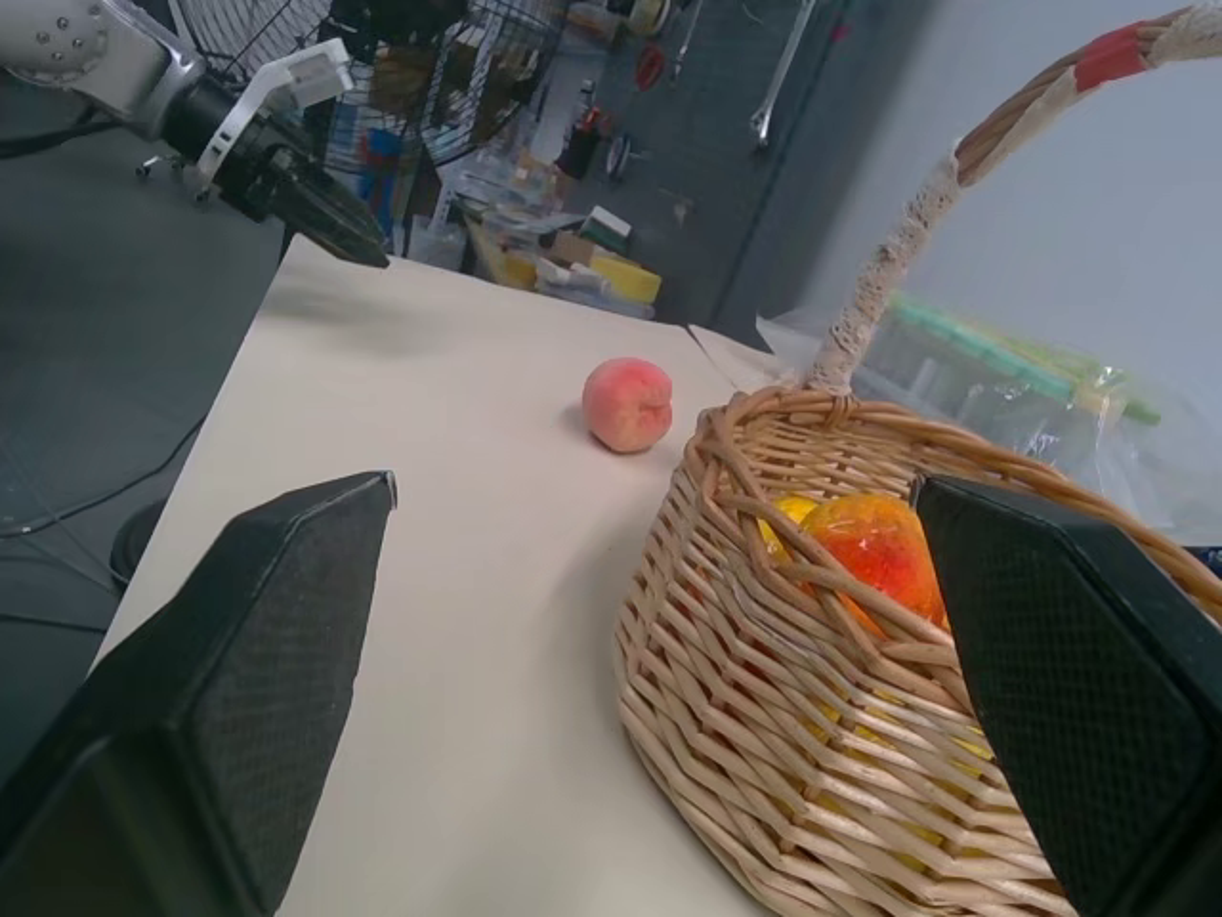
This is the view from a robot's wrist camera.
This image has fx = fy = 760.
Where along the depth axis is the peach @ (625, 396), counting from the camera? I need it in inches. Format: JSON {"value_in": 17.2}
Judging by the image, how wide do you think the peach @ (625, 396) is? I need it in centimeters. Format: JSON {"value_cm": 5.1}
